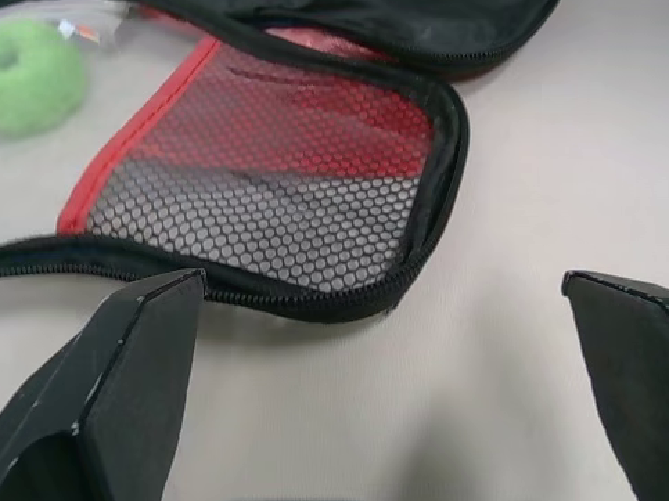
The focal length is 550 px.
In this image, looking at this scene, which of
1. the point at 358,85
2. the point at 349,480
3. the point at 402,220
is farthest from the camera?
the point at 358,85

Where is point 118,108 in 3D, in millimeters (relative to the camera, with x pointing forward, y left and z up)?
(228, 90, 59)

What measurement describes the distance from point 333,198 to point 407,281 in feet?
0.133

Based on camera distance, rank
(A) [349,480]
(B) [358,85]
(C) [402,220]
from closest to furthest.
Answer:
(A) [349,480] < (C) [402,220] < (B) [358,85]

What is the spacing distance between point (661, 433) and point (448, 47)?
6.89 inches

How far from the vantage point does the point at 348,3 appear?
242 millimetres

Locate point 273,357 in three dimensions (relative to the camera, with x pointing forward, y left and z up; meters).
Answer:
(0.145, 0.016, -0.028)

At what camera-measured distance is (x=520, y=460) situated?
118 mm

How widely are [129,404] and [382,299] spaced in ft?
0.290

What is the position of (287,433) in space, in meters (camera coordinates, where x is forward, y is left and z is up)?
(0.132, 0.011, -0.044)

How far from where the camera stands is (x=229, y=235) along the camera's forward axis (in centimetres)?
16.8

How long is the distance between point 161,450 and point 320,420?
5.9 centimetres

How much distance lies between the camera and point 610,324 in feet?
0.290

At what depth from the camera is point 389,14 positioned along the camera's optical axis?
0.766ft

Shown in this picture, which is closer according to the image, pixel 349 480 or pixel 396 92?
pixel 349 480

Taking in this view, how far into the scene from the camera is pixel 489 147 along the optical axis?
18.4cm

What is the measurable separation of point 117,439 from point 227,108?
0.545 ft

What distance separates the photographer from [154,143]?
7.94 inches

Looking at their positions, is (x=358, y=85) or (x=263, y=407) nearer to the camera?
(x=263, y=407)

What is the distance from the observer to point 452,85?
209mm

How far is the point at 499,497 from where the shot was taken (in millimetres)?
114

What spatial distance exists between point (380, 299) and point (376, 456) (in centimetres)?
4.0

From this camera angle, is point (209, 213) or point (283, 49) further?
point (283, 49)
